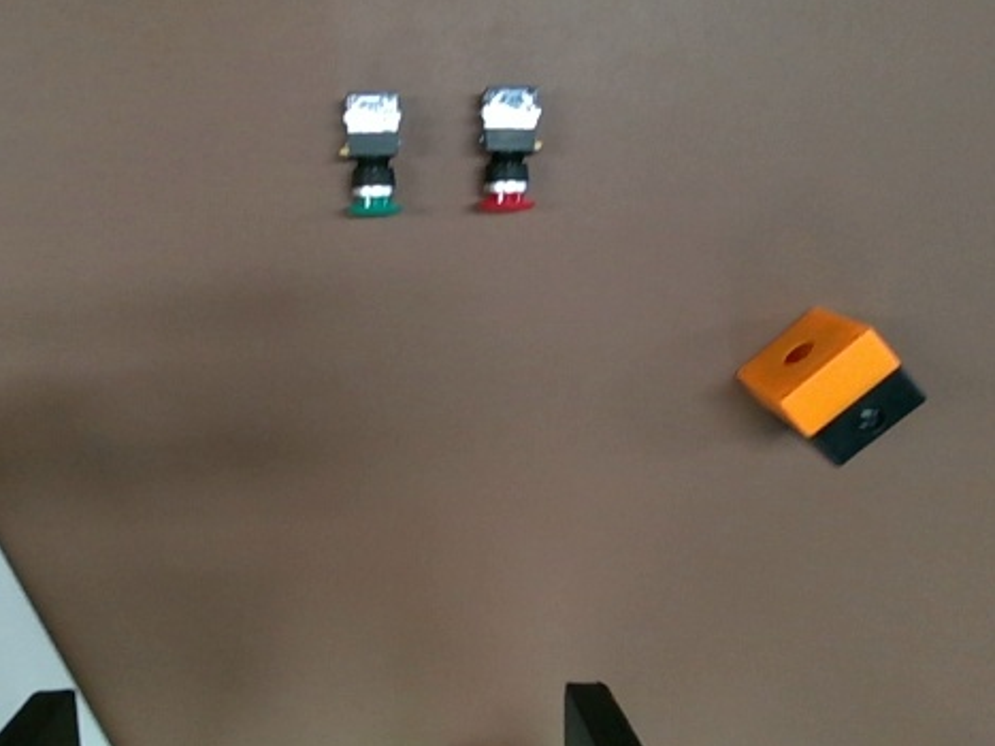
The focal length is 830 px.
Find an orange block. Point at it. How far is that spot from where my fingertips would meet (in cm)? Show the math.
Where the fingertips would meet: pixel (323, 700), depth ~ 16.4 cm
Orange block: pixel (829, 359), depth ~ 52.7 cm
Ahead = object depth - fingertip depth = 52.7 - 16.4 = 36.3 cm
Right of the fingertips ~ 30.2 cm
Down from the fingertips ~ -8.6 cm
Straight-line distance = sqrt(ahead**2 + right**2 + down**2) = sqrt(36.3**2 + 30.2**2 + (-8.6)**2) = 48.0 cm
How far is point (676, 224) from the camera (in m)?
0.575
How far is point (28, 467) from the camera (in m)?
0.643
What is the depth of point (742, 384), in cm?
60.4
